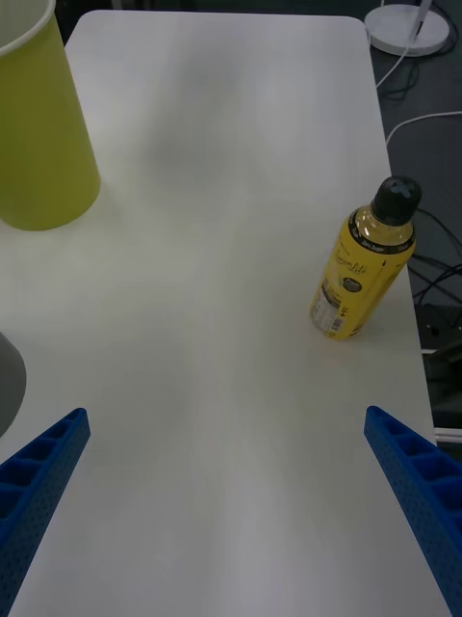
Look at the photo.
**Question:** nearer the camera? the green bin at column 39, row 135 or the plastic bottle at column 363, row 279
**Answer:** plastic bottle

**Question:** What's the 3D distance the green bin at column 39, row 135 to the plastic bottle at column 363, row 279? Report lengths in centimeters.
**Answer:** 37.6

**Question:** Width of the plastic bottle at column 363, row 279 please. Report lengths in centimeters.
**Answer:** 6.3

